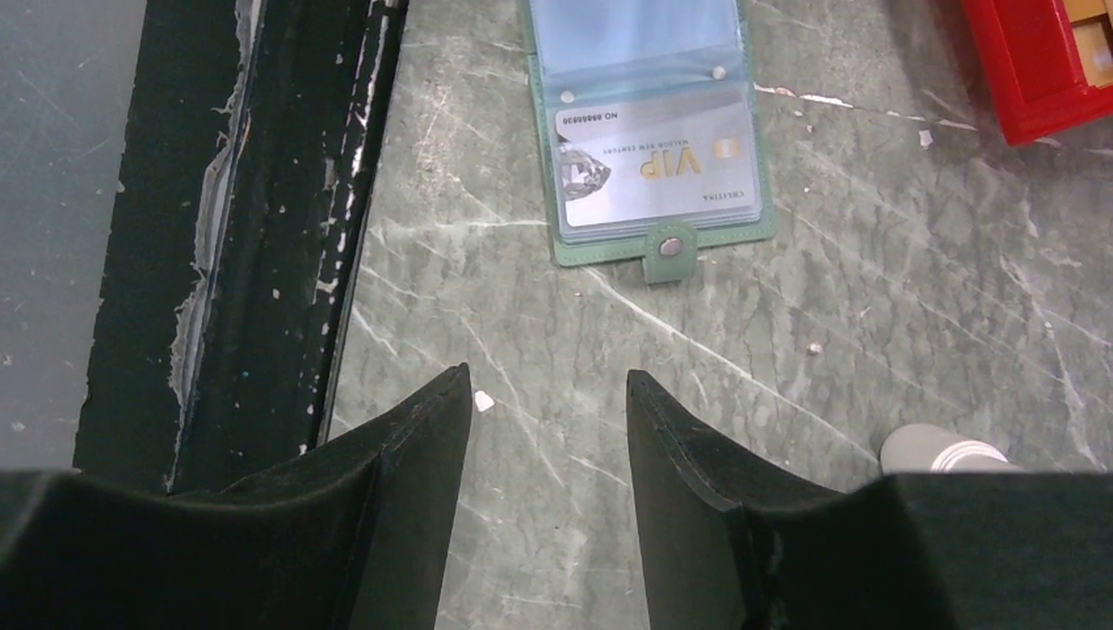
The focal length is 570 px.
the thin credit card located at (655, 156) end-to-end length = 9 cm
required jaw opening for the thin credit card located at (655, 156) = 5 cm
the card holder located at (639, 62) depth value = 26 cm
